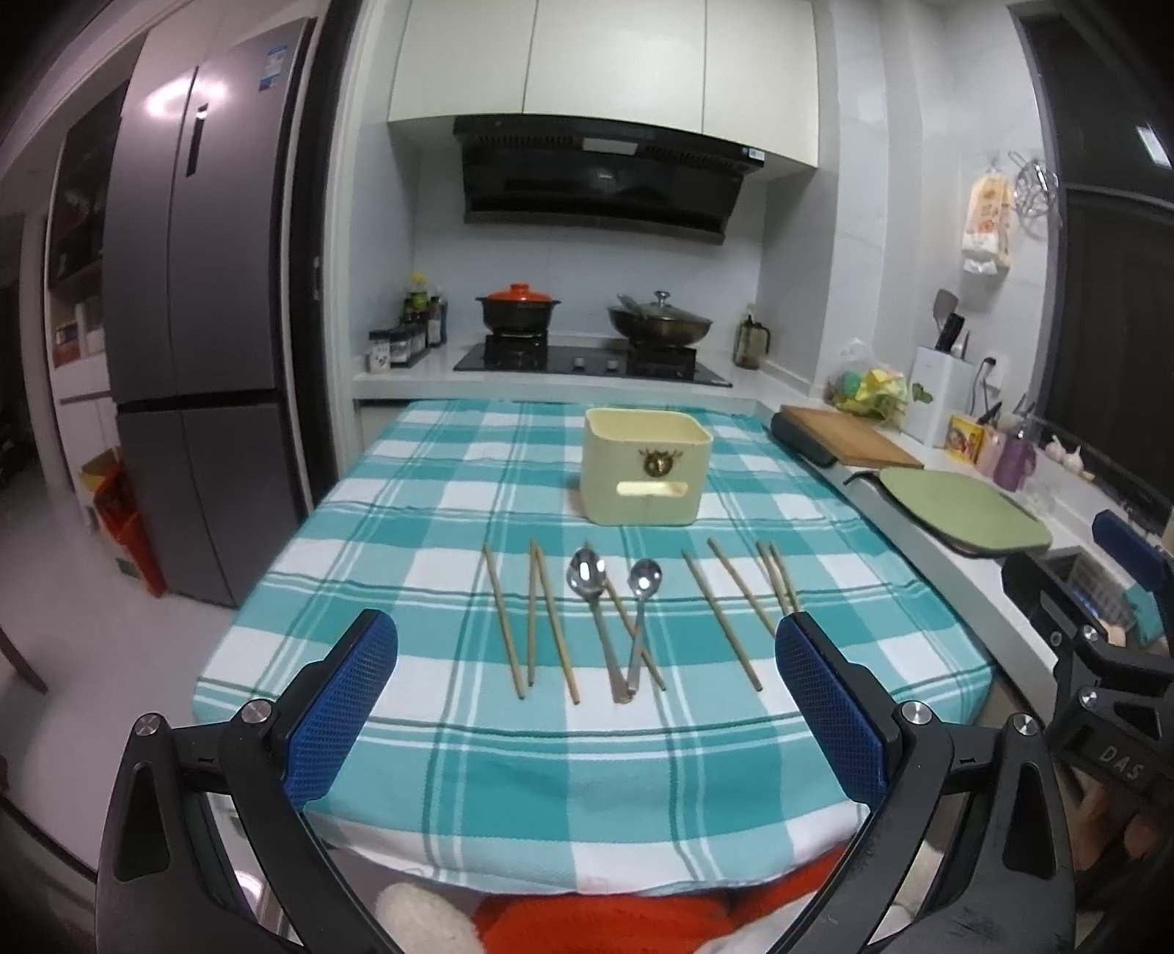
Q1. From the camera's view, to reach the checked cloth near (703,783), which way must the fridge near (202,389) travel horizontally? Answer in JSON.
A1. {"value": "right"}

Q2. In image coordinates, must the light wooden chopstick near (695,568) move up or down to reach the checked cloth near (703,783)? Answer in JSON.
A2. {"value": "down"}

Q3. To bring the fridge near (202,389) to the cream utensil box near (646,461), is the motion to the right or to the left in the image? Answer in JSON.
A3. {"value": "right"}

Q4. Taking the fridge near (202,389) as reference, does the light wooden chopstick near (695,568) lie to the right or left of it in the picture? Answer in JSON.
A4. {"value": "right"}

